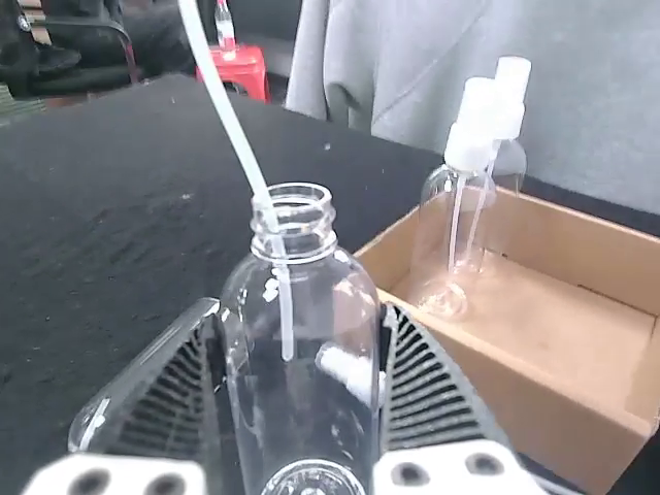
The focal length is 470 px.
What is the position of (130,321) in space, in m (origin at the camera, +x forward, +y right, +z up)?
(0.309, -0.128, -0.052)

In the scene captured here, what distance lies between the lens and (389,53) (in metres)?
0.616

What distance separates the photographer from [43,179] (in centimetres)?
45.9

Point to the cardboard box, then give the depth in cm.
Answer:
(515,397), 21.6 cm

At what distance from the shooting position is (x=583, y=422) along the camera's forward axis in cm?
19.8

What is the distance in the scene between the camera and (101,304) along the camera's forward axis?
1.059ft

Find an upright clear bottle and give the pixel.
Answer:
(298,350)

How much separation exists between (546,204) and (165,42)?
1.805 meters

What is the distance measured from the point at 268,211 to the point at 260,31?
2.078 m

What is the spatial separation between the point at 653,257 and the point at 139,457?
1.007ft

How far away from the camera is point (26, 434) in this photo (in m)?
0.244

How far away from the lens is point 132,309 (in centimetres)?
31.8

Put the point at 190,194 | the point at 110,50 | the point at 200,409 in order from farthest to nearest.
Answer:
the point at 110,50 > the point at 190,194 > the point at 200,409

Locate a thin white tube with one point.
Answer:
[232, 114]

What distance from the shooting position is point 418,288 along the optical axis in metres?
0.318

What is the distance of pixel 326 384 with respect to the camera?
117mm

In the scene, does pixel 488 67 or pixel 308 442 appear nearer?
pixel 308 442

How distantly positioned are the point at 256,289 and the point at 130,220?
33.3cm

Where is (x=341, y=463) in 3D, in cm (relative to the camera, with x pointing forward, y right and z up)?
(12.9, 0.5, -6.1)

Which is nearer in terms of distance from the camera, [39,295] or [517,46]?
[39,295]
